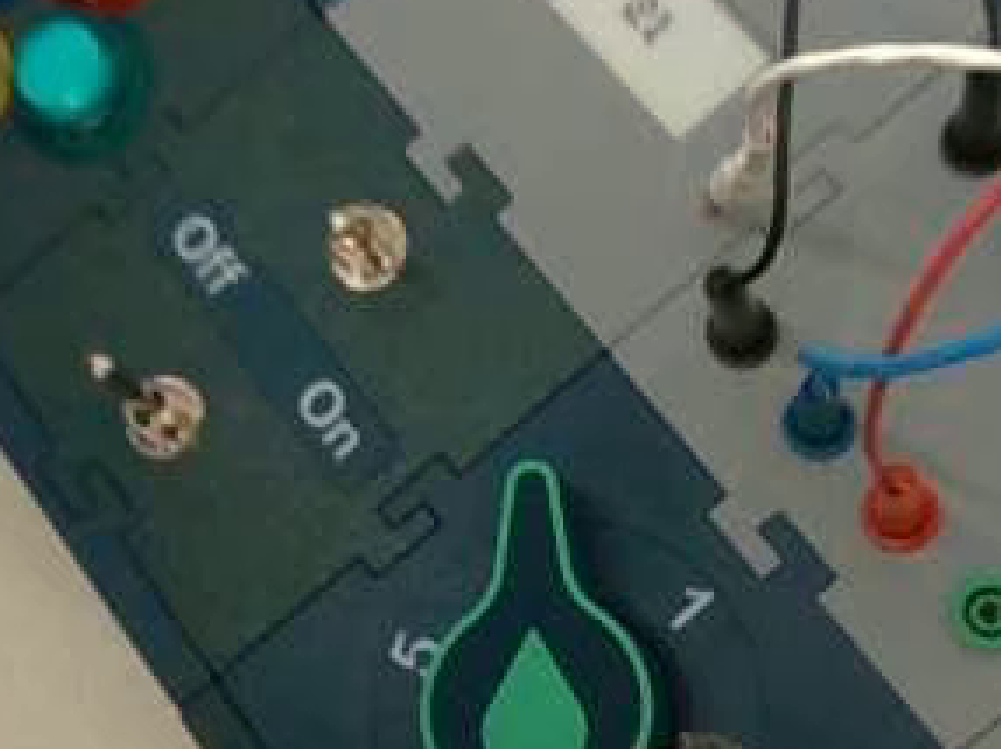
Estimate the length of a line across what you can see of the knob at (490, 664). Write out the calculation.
Physical size ≈ 3.6 cm
Edges: (420, 699), (602, 610)
Size in the image = sqrt((602 - 420)^2 + (699 - 610)^2) = 203 px
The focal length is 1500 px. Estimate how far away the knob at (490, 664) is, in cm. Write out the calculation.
Depth = focal length * physical size / size in the image = 1500 * 3.6 / 203 = 26.6 cm
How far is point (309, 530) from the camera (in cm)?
29.4
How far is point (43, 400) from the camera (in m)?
0.31
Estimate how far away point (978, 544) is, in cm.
26.7
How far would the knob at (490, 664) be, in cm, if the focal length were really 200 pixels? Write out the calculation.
Depth = focal length * physical size / size in the image = 200 * 3.6 / 203 = 3.5 cm
